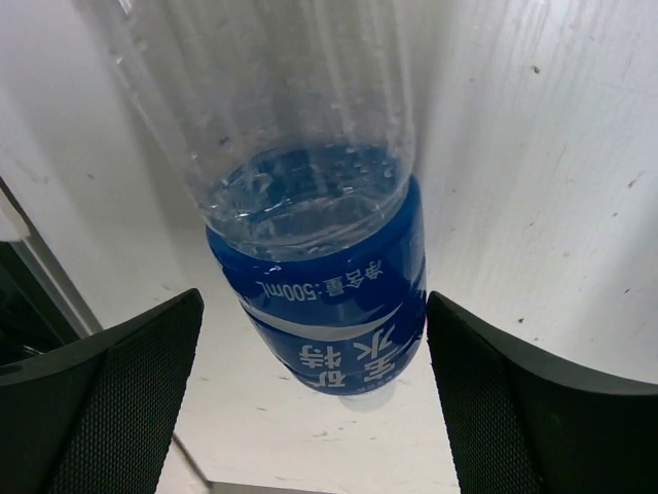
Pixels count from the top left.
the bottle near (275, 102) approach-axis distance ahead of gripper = 4.1 cm.
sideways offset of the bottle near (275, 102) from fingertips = Left by 1.2 cm.
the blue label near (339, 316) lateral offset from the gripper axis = Right by 0.9 cm.
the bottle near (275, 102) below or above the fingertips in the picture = Above.
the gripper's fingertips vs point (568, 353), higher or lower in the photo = Higher.
